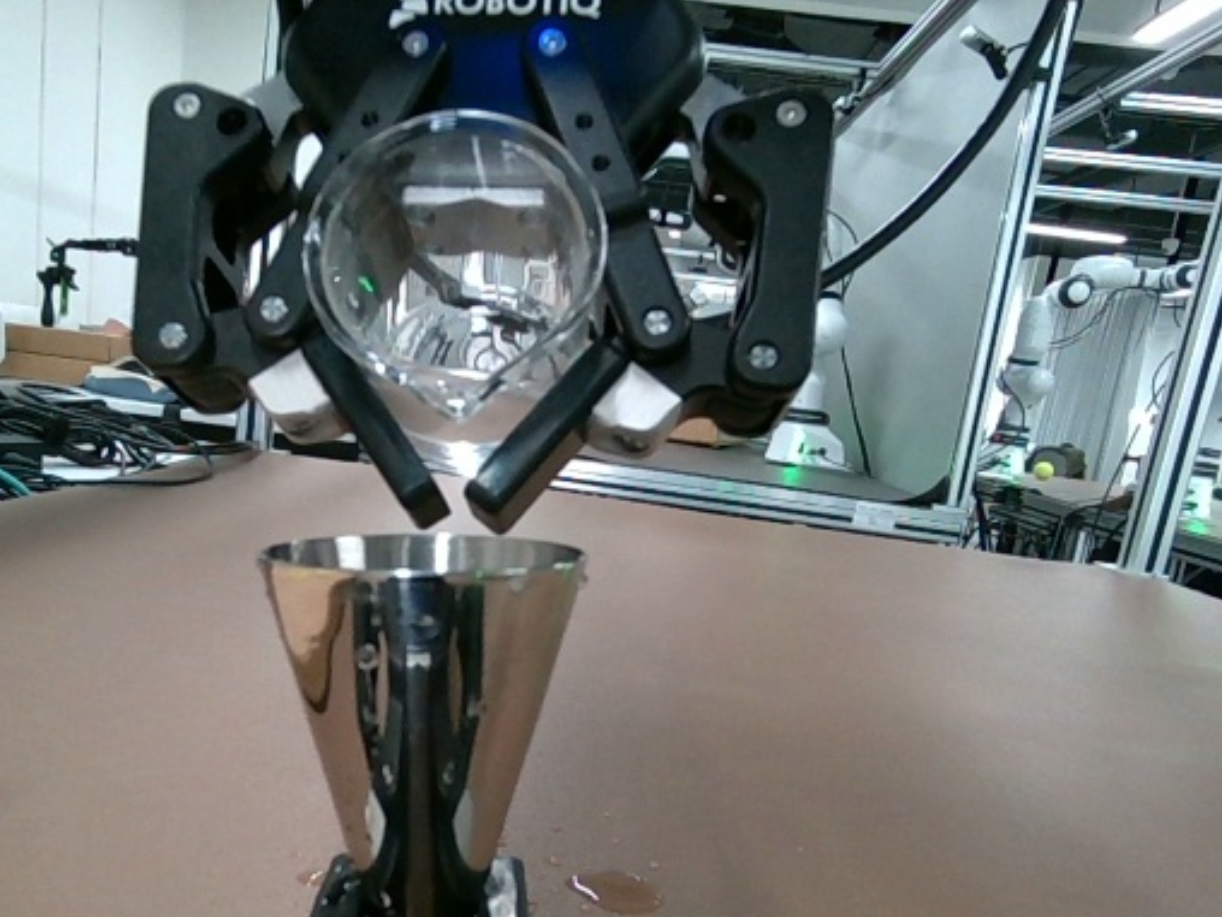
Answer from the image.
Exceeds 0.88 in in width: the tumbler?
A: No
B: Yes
B
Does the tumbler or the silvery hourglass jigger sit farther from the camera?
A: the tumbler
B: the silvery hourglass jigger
A
